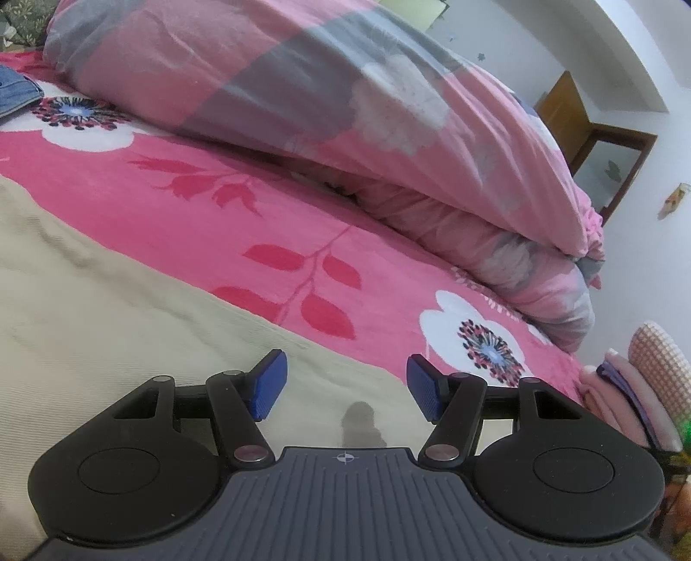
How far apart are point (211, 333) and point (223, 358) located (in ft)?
0.048

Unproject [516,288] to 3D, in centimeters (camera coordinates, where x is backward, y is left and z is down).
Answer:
(-61.3, -35.6, 1.1)

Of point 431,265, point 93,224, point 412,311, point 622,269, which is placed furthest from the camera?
point 622,269

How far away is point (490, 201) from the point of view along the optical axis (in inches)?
18.01

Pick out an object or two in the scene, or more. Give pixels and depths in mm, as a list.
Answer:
- pink floral blanket (267, 215): 316 mm

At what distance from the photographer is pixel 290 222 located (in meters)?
0.334

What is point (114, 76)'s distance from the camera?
0.250 m

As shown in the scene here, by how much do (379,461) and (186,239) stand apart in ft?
0.664

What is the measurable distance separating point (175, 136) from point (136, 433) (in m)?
0.378

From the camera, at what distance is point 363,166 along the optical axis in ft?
1.351

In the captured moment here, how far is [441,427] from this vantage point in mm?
73

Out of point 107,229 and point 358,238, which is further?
point 358,238

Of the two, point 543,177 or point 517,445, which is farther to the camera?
point 543,177

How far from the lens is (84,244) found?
0.409ft

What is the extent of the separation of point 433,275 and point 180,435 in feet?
1.483

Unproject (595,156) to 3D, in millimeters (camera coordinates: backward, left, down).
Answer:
(-2099, -2238, -1144)

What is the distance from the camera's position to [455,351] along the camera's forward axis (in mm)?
330

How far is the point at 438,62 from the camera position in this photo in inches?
12.99
